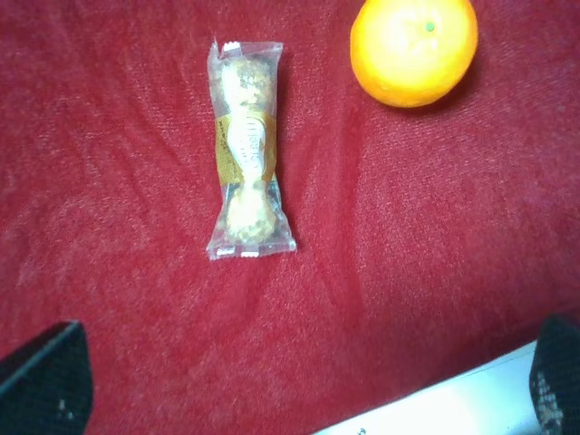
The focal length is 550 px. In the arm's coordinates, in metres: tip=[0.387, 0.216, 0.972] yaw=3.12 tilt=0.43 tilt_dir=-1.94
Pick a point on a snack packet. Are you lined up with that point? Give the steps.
Snack packet: pixel (246, 149)
Spot straight below the gripper: (242, 266)
Error right in the image: about 0.000 m
Error up in the image: about 0.073 m
Image right, in the arm's axes = (cos(yaw), sin(yaw)) = (cos(3.12), sin(3.12)) = (-1.000, 0.022)
Image up, in the arm's axes = (-sin(yaw), cos(yaw)) = (-0.022, -1.000)
Move = error right * image right + error up * image up = 0.000 * (-1.000, 0.022) + 0.073 * (-0.022, -1.000) = (-0.002, -0.073) m
Goal = tip + move = (0.387, 0.216) + (-0.002, -0.073) = (0.385, 0.143) m
Length of the move = sqrt((-0.002)^2 + (-0.073)^2) = 0.073 m
Lined up (within 0.02 m)? 0.073 >= 0.02, so no
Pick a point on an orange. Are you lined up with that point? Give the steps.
Orange: pixel (414, 47)
Spot straight below the gripper: (242, 266)
Error right in the image: about 0.094 m
Error up in the image: about 0.128 m
Image right, in the arm's axes = (cos(yaw), sin(yaw)) = (cos(3.12), sin(3.12)) = (-1.000, 0.022)
Image up, in the arm's axes = (-sin(yaw), cos(yaw)) = (-0.022, -1.000)
Move = error right * image right + error up * image up = 0.094 * (-1.000, 0.022) + 0.128 * (-0.022, -1.000) = (-0.097, -0.126) m
Goal = tip + move = (0.387, 0.216) + (-0.097, -0.126) = (0.290, 0.090) m
Length of the move = sqrt((-0.097)^2 + (-0.126)^2) = 0.159 m
Lined up (within 0.02 m)? 0.159 >= 0.02, so no
